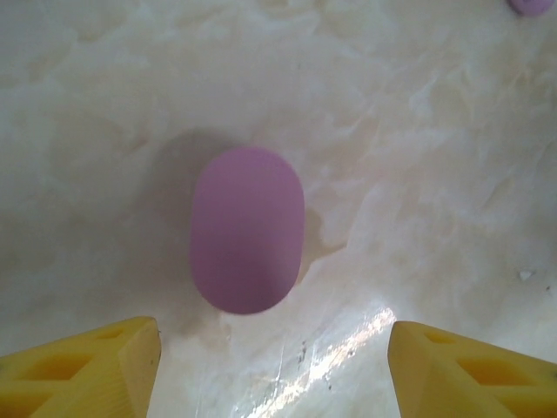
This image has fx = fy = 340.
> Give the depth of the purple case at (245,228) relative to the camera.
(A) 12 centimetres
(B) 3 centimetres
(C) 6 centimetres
A
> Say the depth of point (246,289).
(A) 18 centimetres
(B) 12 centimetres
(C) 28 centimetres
B
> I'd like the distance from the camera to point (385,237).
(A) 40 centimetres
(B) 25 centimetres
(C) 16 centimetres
C
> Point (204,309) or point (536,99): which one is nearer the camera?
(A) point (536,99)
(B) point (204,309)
B
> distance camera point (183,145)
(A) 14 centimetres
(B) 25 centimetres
A
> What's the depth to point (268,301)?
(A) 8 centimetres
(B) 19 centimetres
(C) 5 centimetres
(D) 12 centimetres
D
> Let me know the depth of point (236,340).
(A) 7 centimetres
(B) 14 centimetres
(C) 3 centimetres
B
